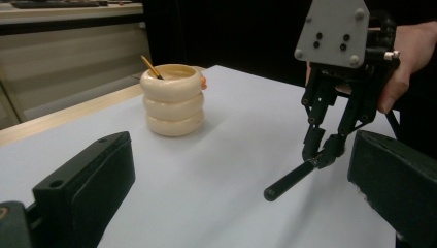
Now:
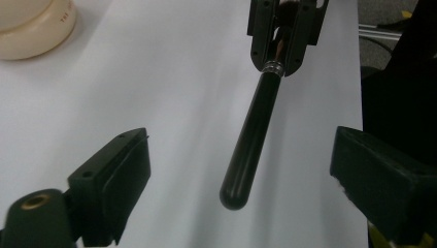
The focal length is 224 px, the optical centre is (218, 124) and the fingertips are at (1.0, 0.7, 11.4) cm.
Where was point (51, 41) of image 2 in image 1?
[185, 131]
